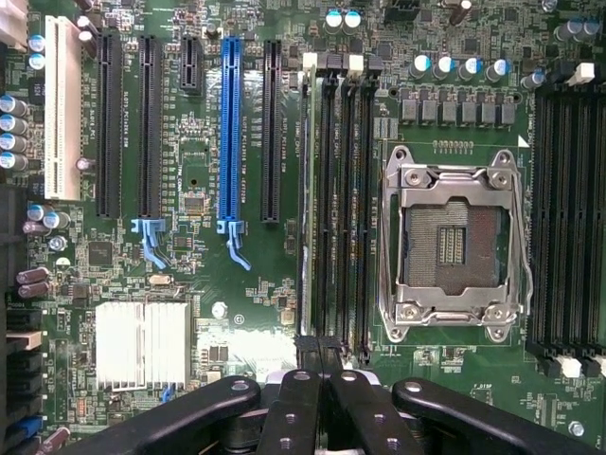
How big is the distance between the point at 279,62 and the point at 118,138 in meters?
0.090

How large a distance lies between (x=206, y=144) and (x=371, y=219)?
9.3 cm

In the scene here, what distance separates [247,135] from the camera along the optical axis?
0.192m

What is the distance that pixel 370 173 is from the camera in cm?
19.3

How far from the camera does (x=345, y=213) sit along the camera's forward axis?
0.634 feet

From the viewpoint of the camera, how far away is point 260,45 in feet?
0.628

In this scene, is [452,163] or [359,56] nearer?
[359,56]

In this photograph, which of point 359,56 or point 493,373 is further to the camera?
point 493,373

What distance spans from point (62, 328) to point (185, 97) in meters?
0.135

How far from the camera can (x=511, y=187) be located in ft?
0.640

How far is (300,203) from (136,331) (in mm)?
104

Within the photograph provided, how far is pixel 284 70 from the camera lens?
0.192 m

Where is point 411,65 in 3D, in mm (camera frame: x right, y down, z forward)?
(56, -86, 191)

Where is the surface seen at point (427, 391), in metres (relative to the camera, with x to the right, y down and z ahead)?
(0.033, 0.042, 0.098)

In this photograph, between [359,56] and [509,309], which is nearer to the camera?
[359,56]

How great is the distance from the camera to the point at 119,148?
0.617ft

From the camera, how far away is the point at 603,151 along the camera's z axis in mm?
197

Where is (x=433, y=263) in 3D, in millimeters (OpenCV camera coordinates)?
(68, 17, 195)

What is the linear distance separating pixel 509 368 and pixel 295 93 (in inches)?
7.35

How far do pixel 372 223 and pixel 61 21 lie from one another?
0.178 m

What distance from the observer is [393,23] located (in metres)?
0.194
